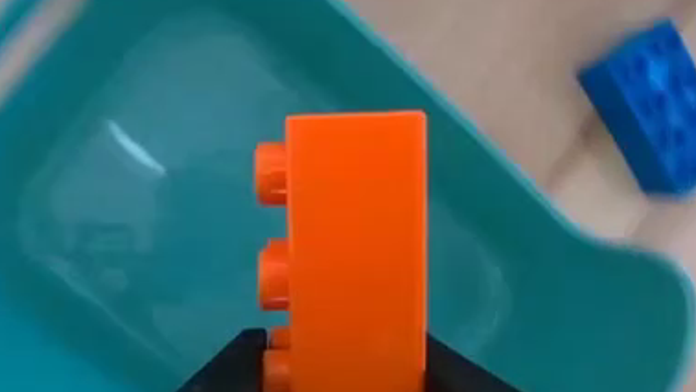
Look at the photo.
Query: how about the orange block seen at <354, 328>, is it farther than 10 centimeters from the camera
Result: no
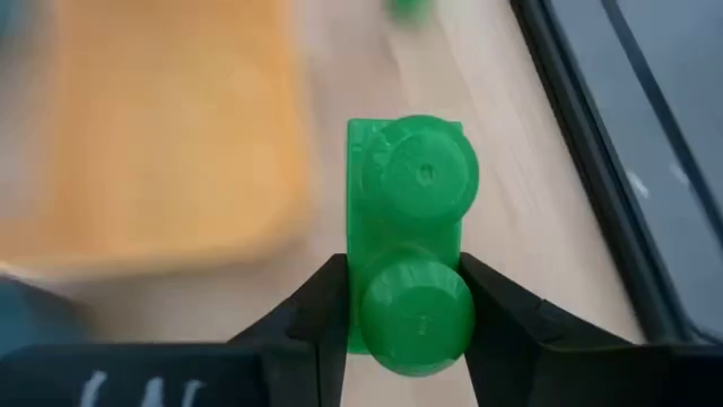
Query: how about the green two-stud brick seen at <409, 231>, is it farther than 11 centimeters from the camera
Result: no
